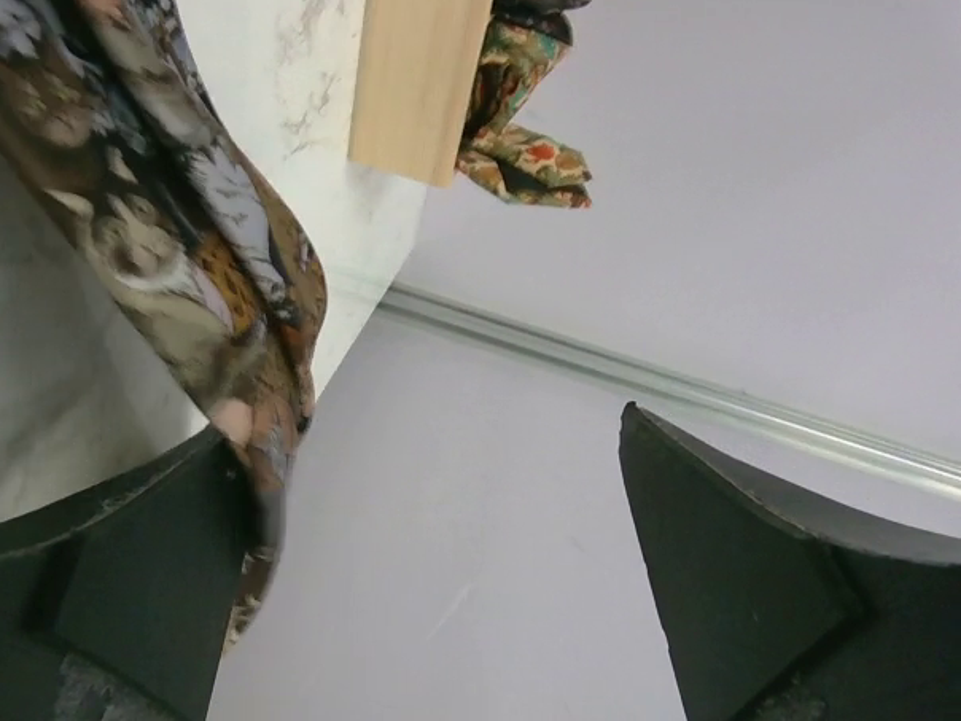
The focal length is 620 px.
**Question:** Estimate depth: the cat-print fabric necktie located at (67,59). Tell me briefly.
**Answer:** Approximately 8.9 centimeters.

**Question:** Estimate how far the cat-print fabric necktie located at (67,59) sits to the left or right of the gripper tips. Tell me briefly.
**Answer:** That's 5.3 centimeters to the left.

